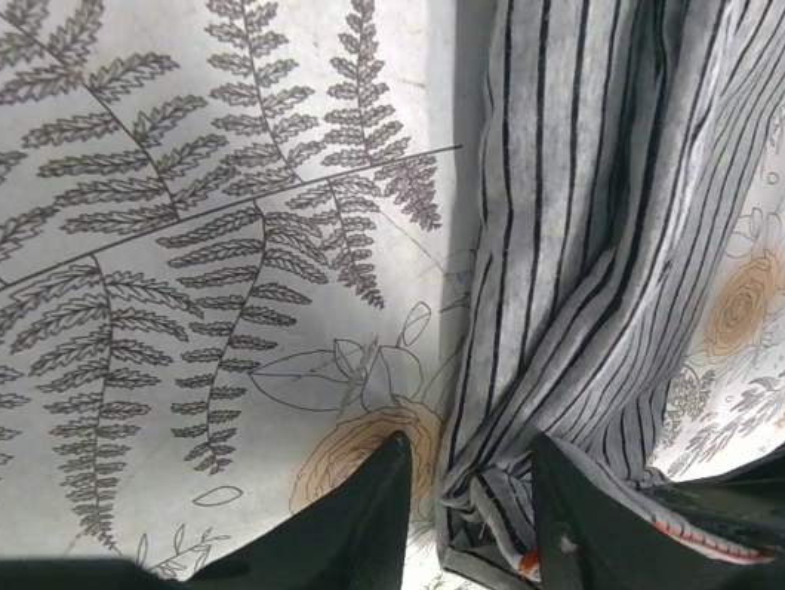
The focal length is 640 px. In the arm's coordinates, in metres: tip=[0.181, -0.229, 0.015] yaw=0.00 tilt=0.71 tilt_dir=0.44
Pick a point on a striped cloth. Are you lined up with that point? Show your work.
Striped cloth: pixel (637, 85)
Where the gripper would land if lowered straight down: (461, 433)
Gap right in the picture ≈ 0.042 m
Gap up in the picture ≈ 0.074 m
Picture right, in the arm's axes = (cos(yaw), sin(yaw)) = (cos(0.00), sin(0.00)) = (1.000, 0.000)
Picture up, in the arm's axes = (-sin(yaw), cos(yaw)) = (0.000, 1.000)
Move = gap right × picture right + gap up × picture up = 0.042 × (1.000, 0.000) + 0.074 × (0.000, 1.000) = (0.042, 0.074) m
New position = tip + move = (0.181, -0.229) + (0.042, 0.074) = (0.223, -0.155) m
Length of the move = √(0.042² + 0.074²) = 0.085 m
Lined up (within 0.02 m)? 0.085 ≥ 0.02, so no
